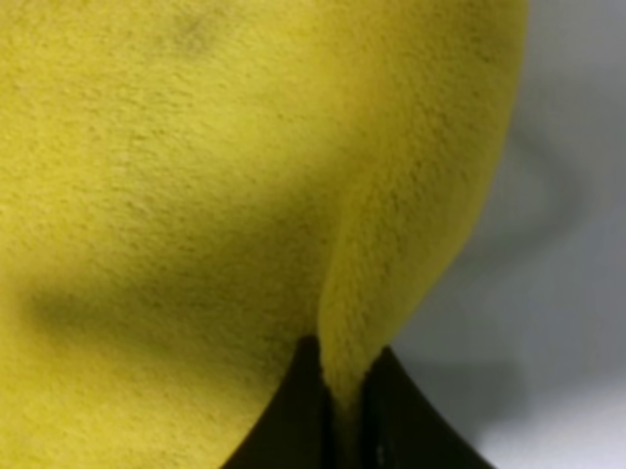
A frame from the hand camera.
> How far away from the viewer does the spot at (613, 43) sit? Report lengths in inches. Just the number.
4.3
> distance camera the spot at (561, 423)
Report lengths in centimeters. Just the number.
12.3
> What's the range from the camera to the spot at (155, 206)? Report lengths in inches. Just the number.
4.7
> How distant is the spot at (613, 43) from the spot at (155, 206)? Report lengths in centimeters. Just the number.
9.2
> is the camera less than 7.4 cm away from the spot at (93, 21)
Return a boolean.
False
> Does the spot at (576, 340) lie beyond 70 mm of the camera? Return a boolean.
True
